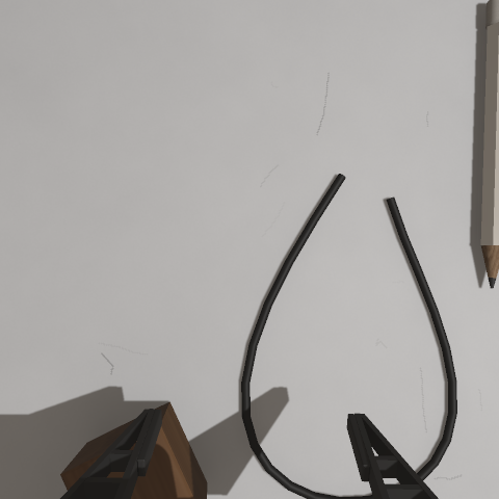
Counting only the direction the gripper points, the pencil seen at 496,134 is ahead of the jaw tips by 7 centimetres.
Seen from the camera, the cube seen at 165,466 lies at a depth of 17 centimetres.
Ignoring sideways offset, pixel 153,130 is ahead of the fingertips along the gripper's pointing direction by 7 centimetres.
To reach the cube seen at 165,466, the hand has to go left.
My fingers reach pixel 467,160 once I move 9 centimetres to the right, 8 centimetres up and 8 centimetres forward.
